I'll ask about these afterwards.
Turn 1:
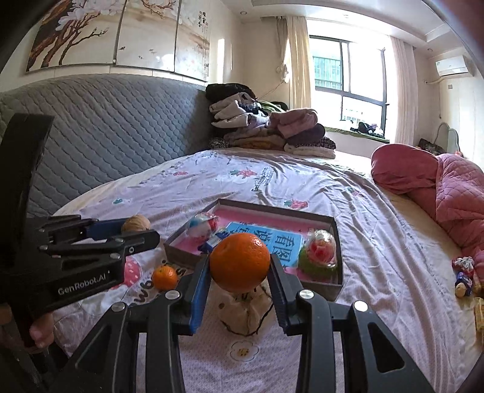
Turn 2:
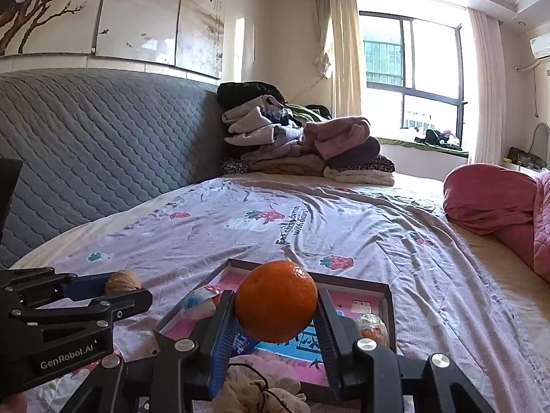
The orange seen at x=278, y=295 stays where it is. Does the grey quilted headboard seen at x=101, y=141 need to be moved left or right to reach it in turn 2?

right

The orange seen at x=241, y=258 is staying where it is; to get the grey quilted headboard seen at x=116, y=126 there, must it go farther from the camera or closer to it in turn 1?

closer

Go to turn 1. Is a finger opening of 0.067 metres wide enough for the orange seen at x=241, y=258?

Yep.

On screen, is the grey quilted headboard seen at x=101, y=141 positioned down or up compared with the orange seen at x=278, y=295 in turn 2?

up

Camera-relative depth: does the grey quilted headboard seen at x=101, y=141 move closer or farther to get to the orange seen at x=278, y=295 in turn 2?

closer

